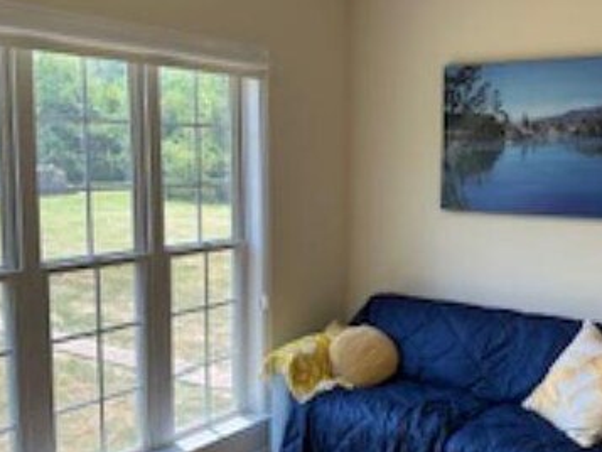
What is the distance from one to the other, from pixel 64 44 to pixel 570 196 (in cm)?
220

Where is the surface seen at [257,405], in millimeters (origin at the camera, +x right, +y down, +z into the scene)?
(-216, 915, 3650)

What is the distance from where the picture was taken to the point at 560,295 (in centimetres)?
329

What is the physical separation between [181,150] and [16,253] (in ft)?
2.77

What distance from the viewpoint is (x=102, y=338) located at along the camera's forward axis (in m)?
2.99

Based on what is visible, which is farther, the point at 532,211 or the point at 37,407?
the point at 532,211

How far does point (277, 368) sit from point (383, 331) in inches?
22.7

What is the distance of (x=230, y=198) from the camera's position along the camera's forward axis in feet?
11.4

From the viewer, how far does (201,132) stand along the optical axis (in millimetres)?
3325

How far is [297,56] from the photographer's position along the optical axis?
11.9 feet

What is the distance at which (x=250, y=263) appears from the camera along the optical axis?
3.56 meters

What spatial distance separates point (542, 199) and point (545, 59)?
2.13ft

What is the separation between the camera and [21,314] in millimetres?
2711

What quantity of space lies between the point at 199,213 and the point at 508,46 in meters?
1.67

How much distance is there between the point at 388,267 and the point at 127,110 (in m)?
1.64

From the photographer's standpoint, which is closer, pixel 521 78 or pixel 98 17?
pixel 98 17

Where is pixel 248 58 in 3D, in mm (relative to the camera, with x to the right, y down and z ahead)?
(-232, -771, 3338)

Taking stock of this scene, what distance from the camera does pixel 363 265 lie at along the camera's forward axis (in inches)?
158

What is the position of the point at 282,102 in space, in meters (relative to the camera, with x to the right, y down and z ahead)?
(-0.08, -0.61, 3.57)

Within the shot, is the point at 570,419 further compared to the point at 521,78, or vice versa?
the point at 521,78

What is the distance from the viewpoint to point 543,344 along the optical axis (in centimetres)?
311
